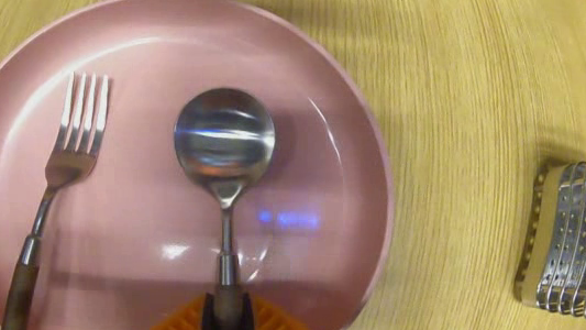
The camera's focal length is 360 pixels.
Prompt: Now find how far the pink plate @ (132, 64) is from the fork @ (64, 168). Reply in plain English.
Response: The actual distance between the fork @ (64, 168) and the pink plate @ (132, 64) is close to 70 mm.

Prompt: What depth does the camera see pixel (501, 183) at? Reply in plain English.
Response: The image puts pixel (501, 183) at a depth of 191 mm.

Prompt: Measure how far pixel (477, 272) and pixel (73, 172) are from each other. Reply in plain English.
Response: The distance from pixel (477, 272) to pixel (73, 172) is 227 mm.

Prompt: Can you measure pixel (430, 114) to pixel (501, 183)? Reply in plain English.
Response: In the real scene, pixel (430, 114) and pixel (501, 183) are separated by 66 mm, point to point.

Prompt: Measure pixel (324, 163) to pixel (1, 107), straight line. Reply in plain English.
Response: A straight line from pixel (324, 163) to pixel (1, 107) would be 164 mm long.

